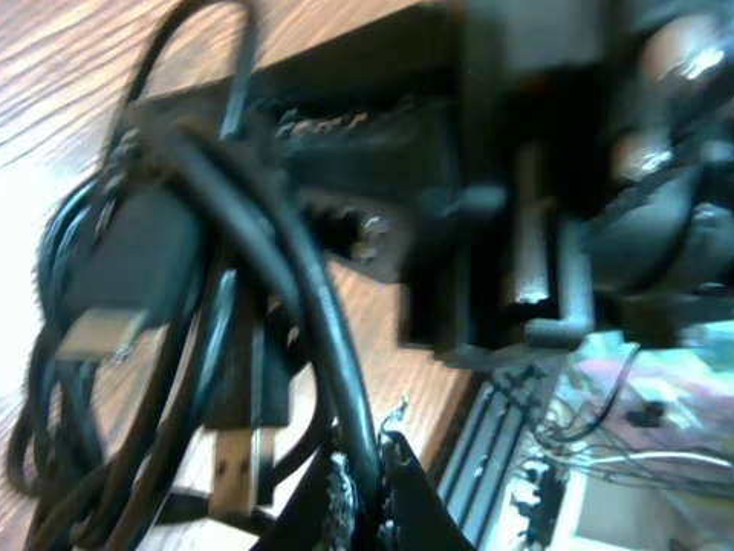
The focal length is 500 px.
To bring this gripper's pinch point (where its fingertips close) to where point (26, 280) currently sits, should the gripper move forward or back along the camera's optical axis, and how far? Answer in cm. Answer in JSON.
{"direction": "forward", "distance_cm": 16.0}

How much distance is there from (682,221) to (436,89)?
0.065 meters

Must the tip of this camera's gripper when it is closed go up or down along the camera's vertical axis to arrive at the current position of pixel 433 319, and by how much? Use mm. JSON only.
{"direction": "up", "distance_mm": 23}

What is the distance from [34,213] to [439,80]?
0.812 ft

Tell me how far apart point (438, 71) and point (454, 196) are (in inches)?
1.13

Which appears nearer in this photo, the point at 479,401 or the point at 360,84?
the point at 360,84

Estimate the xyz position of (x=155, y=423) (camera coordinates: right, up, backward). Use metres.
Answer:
(-0.044, -0.031, -0.104)

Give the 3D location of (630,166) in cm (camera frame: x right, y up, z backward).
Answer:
(4.6, 1.9, -8.6)

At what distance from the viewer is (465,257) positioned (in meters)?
0.110

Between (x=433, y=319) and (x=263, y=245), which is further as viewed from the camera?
(x=433, y=319)

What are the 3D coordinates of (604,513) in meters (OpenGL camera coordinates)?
(0.722, -0.722, -1.485)

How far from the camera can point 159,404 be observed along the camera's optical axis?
103 mm

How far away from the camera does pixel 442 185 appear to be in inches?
3.76

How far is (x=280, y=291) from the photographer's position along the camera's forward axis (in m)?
0.092

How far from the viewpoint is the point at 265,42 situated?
0.360m

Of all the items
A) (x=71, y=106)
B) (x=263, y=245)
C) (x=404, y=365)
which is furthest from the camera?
(x=404, y=365)

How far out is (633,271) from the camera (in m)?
0.124

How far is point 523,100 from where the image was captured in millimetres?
101

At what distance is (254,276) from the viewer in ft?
0.316

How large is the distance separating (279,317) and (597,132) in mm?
71

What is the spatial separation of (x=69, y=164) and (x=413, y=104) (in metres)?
0.246

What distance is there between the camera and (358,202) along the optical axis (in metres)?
0.106

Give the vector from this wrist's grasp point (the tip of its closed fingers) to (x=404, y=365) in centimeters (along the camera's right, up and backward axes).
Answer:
(2.7, -3.2, -27.3)

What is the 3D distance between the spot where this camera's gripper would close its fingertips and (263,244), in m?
0.044

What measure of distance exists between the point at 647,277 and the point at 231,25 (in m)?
0.328

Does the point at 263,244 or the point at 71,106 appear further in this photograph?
the point at 71,106

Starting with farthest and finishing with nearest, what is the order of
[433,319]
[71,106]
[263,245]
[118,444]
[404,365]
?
[404,365], [71,106], [118,444], [433,319], [263,245]
